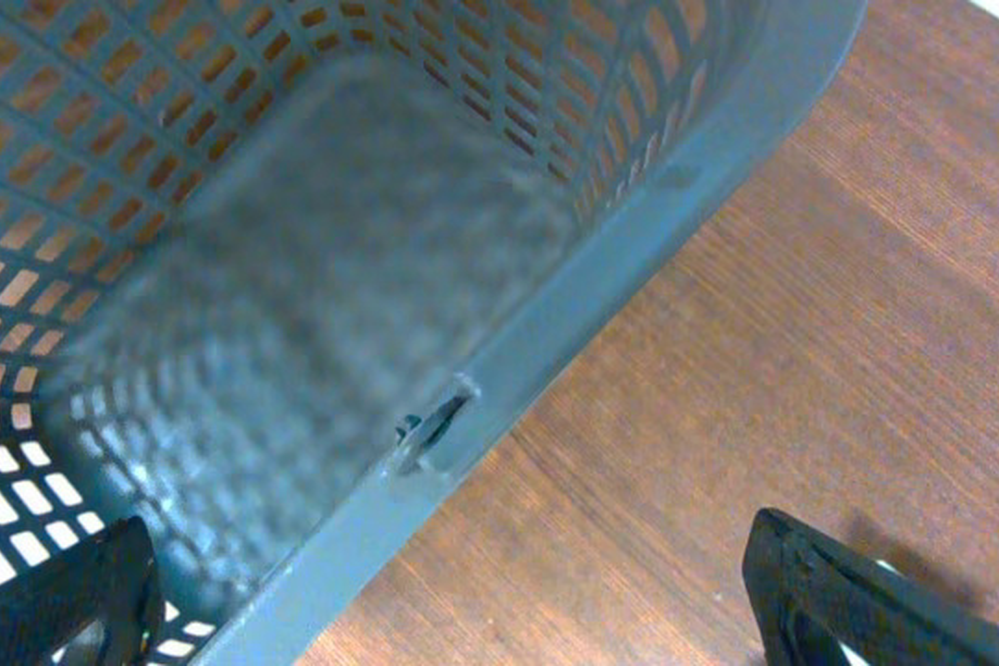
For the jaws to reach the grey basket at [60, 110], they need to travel 204 millimetres to the left, 41 millimetres up and 255 millimetres forward.
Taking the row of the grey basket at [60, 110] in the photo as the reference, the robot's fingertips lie below it.
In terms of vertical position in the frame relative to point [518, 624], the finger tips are further up.
